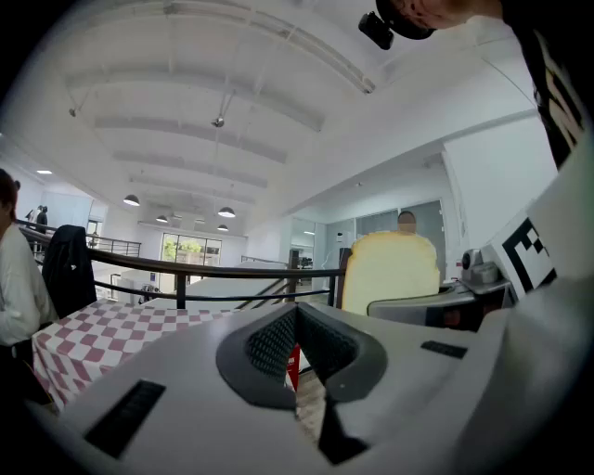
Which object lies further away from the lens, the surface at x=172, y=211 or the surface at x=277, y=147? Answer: the surface at x=172, y=211
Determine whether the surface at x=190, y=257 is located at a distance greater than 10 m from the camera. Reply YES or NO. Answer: NO
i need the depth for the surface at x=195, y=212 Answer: 5.59 m
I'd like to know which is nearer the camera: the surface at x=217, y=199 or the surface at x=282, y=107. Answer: the surface at x=282, y=107
